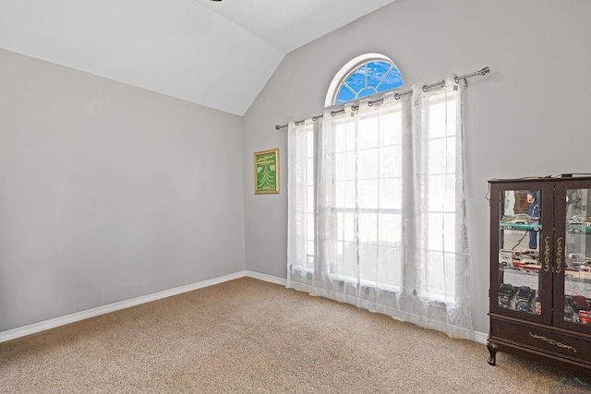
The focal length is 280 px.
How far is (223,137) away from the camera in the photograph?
416 cm

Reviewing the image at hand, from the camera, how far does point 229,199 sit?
4.23m

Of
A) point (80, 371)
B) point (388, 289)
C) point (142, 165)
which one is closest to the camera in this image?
point (80, 371)

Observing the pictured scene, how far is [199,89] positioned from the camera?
3.68 m

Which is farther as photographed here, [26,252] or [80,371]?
[26,252]

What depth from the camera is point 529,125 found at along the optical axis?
2082mm

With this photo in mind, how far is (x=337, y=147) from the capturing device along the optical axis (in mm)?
3209

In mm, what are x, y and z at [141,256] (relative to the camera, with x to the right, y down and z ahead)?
(-1829, 714, 3305)

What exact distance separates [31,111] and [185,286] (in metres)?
2.48

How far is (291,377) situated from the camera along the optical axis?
1875mm

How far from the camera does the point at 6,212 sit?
8.03 feet

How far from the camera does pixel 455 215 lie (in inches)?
92.8

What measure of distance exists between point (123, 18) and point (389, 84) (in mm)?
2704

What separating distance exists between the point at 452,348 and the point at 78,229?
362cm

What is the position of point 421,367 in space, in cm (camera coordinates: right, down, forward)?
(89, 121, 197)

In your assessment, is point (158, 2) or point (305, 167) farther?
point (305, 167)

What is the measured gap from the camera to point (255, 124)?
4242 mm

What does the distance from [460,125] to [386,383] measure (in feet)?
6.77

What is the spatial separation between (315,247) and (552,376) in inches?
87.9

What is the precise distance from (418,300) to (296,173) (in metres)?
1.98

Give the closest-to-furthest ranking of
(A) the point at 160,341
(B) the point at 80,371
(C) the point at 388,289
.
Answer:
(B) the point at 80,371 < (A) the point at 160,341 < (C) the point at 388,289

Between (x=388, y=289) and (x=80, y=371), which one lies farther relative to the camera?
(x=388, y=289)

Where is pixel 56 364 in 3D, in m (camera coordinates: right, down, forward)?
(-1.78, 1.24, 2.07)
